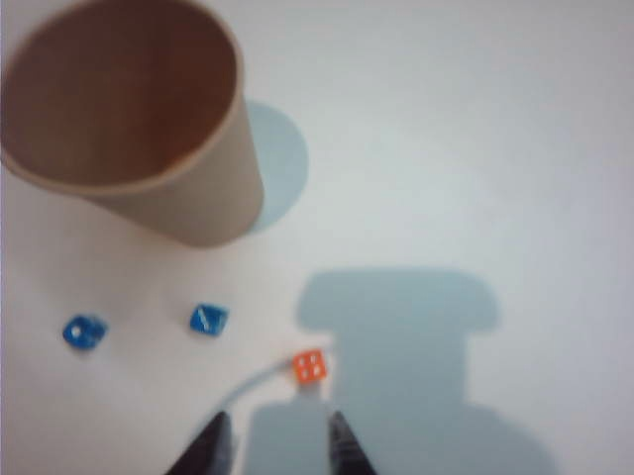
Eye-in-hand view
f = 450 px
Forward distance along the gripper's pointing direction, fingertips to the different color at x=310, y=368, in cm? 6.8 centimeters ahead.
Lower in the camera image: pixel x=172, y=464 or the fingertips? Pixel x=172, y=464 is lower in the camera image.
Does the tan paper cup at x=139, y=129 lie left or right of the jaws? Left.
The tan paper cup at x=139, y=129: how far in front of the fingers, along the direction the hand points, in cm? 12.7 centimeters from the fingertips.
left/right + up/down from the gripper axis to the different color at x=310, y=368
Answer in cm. It's 0.2 centimeters to the right and 6.3 centimeters down in the gripper's frame.
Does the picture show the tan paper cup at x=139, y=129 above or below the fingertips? In the picture, the tan paper cup at x=139, y=129 is above the fingertips.
